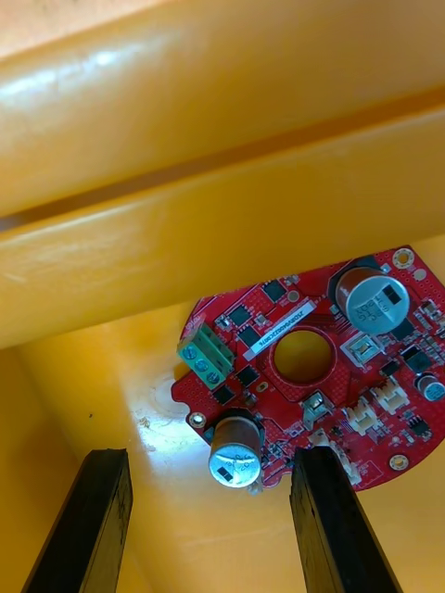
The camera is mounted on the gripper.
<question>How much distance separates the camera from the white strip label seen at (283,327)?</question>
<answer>11.4 cm</answer>
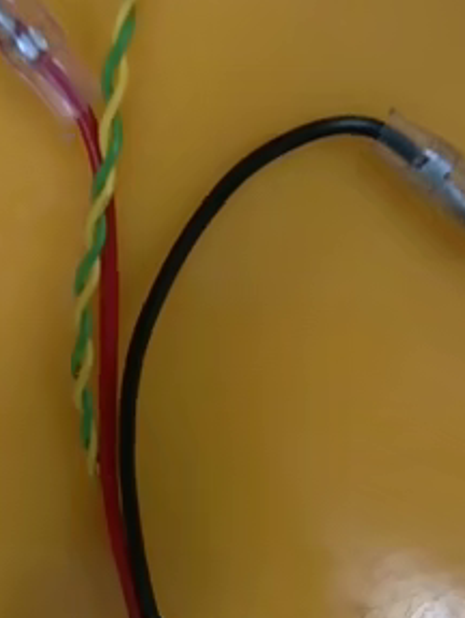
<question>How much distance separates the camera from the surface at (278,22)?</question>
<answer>8.8 cm</answer>
